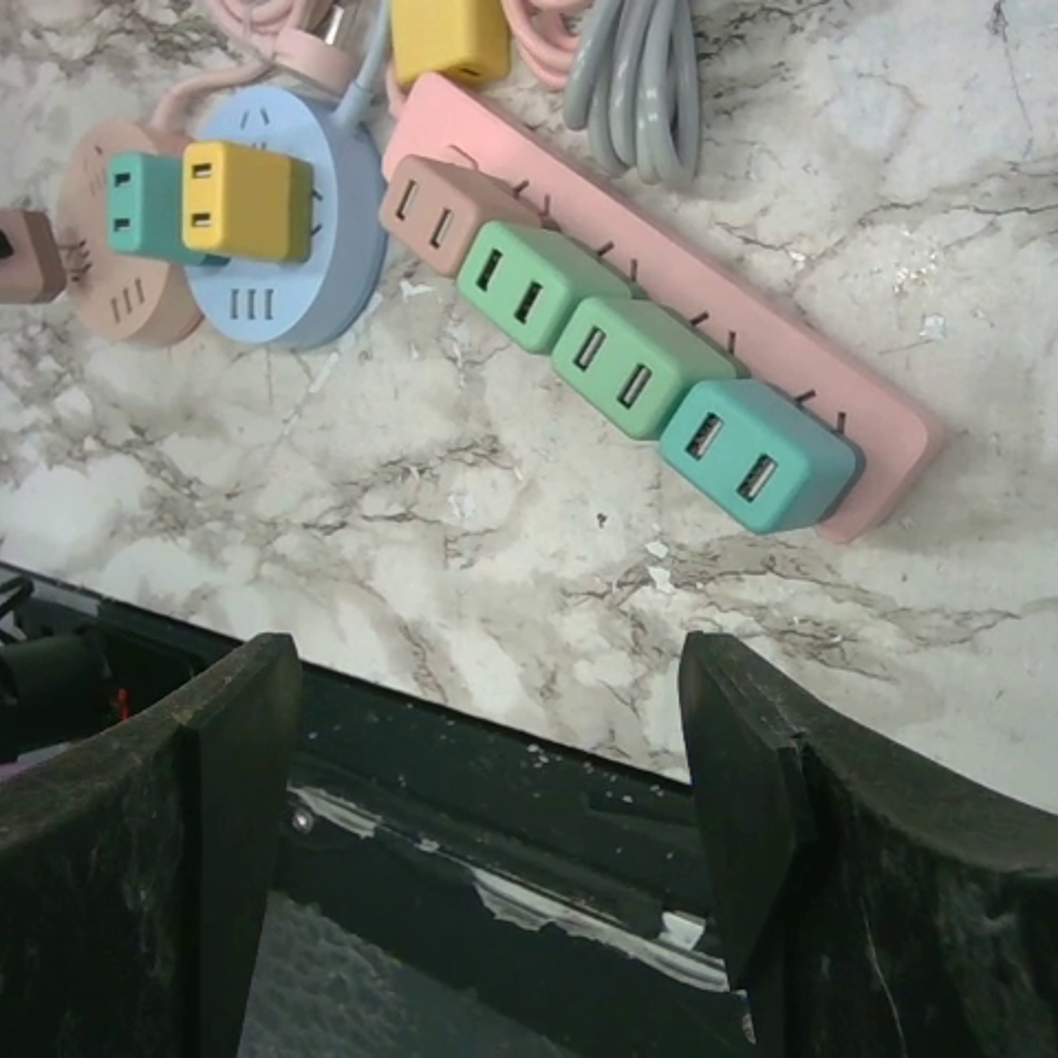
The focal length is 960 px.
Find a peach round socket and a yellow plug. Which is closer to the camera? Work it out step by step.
Peach round socket: at (128, 292), depth: about 47.3 cm
Yellow plug: at (245, 186), depth: about 36.1 cm
Depths: 36.1 < 47.3
Closer to the camera: yellow plug
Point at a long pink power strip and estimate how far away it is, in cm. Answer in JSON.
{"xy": [455, 131], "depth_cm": 34.2}
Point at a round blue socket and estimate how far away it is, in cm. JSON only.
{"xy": [311, 292], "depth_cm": 39.4}
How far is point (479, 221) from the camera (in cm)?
28.6
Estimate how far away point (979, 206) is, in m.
0.270
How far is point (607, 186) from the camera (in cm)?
31.4
